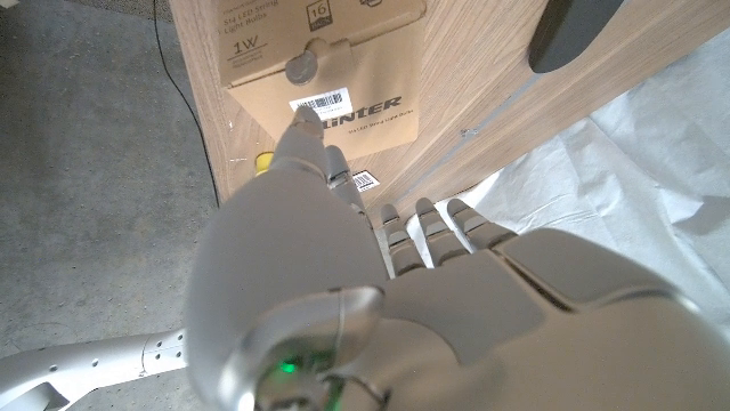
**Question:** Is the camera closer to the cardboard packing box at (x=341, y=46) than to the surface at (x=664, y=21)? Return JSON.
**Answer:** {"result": true}

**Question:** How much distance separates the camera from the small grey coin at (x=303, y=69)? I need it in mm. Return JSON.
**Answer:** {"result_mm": 173}

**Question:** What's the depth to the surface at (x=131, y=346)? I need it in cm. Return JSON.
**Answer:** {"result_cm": 40.7}

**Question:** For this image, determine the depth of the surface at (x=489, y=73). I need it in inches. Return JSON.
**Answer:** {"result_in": 14.2}

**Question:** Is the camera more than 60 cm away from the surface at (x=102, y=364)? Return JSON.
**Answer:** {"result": false}

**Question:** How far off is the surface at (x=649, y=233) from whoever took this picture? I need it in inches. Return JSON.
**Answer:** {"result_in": 19.2}

